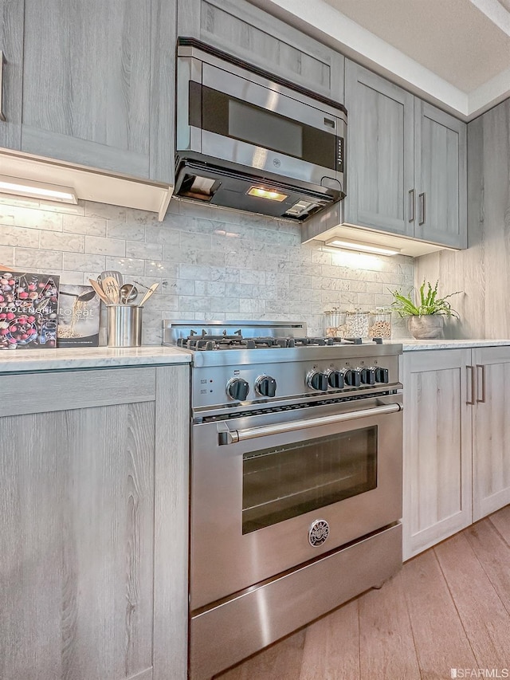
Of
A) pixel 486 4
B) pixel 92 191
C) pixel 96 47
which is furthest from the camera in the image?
pixel 486 4

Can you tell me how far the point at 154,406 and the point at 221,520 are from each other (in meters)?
0.41

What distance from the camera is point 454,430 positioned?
1.67 metres

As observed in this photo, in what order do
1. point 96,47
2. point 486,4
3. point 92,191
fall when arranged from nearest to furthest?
point 96,47 < point 92,191 < point 486,4

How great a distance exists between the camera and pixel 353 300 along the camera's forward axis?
218cm

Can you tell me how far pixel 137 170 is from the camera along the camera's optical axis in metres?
1.20

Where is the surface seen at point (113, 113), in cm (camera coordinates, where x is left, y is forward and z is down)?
(49, 116, -78)

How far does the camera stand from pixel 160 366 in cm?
95

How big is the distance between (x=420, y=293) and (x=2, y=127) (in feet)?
7.99

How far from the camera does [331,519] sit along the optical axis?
4.09 ft

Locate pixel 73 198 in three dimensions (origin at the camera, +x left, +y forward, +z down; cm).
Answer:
(73, 135, -57)

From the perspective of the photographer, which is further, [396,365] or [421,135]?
[421,135]

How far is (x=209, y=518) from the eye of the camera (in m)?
1.01

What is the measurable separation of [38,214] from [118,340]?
2.00 ft

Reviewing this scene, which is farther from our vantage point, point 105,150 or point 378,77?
point 378,77

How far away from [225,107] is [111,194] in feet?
1.87

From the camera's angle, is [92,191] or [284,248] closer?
[92,191]

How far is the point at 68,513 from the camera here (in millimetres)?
845

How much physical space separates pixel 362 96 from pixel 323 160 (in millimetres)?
495

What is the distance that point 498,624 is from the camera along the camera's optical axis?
1.21 m

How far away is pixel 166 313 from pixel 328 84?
1.33m

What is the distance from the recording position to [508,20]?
1.72m

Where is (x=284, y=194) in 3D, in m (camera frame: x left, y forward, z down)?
(-0.14, 1.60, -0.69)
